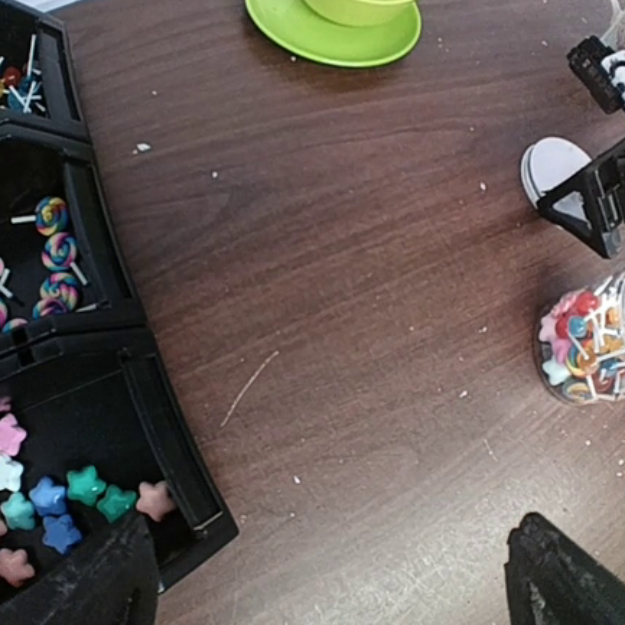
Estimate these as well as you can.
[request] To slide the jar away from the centre of the photo, which side of it should you push on, right or left?
[reply] left
[request] Compared with the right side of the image, does the left side show less or more of the black three-part bin located at (117, 575)?
[reply] more
